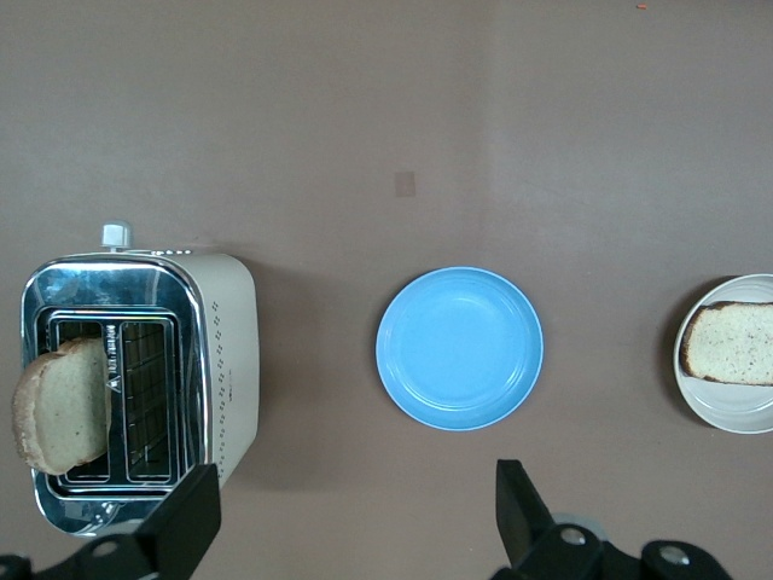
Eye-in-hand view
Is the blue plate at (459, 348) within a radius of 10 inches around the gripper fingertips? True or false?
False
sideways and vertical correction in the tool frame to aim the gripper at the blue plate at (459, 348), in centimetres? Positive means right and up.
(9, -4)
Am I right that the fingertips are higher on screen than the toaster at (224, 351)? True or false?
False
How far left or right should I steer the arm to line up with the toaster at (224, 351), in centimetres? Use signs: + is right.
-14
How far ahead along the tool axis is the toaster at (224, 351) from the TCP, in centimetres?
27
